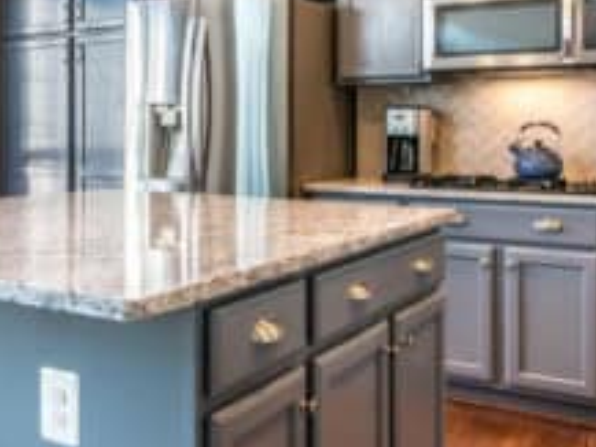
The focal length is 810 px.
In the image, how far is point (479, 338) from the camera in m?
3.38

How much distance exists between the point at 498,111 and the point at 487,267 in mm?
912

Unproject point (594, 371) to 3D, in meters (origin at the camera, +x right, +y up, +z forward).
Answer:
(1.11, -0.55, 3.18)

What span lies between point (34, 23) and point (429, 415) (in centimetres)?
343

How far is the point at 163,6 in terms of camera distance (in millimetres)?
3964

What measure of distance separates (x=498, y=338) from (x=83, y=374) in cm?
232

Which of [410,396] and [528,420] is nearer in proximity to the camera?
[410,396]

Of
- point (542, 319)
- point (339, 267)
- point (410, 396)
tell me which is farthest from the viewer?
point (542, 319)

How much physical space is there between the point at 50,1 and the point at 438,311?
3239 mm

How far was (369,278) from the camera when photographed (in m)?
1.84

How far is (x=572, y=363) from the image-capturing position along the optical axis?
322 cm

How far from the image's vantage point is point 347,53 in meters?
3.94

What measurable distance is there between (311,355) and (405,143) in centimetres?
241

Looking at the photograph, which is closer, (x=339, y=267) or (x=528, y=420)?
(x=339, y=267)

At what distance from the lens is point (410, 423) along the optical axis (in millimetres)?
2110

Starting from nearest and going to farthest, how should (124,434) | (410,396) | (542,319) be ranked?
(124,434) < (410,396) < (542,319)

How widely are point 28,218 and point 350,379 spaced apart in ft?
2.87

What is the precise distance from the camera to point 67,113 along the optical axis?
4.49m

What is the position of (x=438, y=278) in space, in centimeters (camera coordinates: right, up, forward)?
(38, -15, 226)

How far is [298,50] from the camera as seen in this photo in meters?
3.73

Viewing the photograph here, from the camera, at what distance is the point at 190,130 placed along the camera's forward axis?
3.89m

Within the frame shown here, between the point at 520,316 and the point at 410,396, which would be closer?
the point at 410,396

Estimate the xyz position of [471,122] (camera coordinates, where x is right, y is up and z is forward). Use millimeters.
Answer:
(823, 497, 3931)
